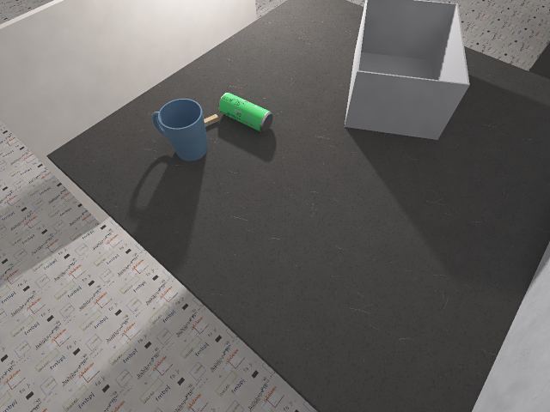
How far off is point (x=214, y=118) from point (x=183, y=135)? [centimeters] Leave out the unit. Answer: 16
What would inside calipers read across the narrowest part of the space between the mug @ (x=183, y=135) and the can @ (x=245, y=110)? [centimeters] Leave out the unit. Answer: 8
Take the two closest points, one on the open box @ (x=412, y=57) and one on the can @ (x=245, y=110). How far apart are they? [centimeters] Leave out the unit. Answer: 18
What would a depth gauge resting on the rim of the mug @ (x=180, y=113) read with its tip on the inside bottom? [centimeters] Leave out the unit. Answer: 11
